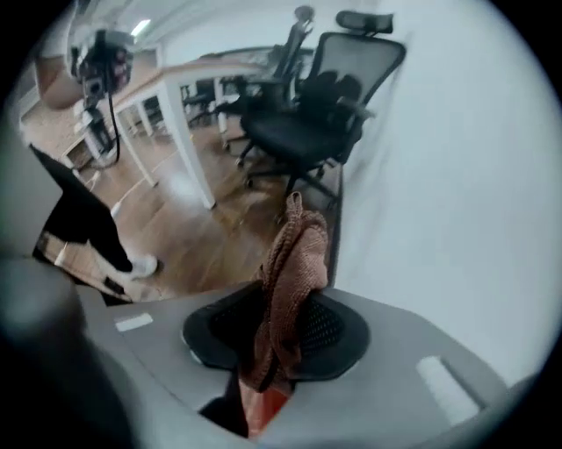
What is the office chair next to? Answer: The office chair is next to a white wall.
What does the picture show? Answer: A fisheye view of an office with a wooden floor, desks and swivel chairs, with a cloth held up close at the gripper and part of a person at the left.
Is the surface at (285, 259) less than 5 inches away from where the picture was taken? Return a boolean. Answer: True
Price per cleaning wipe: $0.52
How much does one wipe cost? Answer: $0.52
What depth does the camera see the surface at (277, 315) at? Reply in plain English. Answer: From where the picture was taken, the surface at (277, 315) is about 3.3 inches away.
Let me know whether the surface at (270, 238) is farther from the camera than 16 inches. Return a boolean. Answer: True
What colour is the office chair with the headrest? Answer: Black
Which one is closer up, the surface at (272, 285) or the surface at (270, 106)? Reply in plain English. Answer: Out of the surface at (272, 285) and the surface at (270, 106), closest to the camera is the surface at (272, 285).
